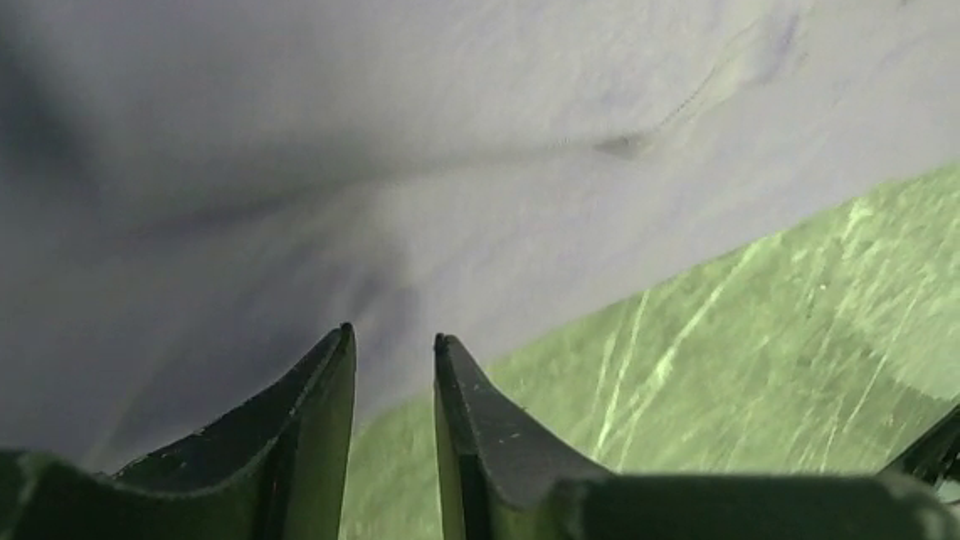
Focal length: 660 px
### Tell me how far the end effector's fingertips are from the lilac cloth at (389, 78). In m, please. Number only.
0.060

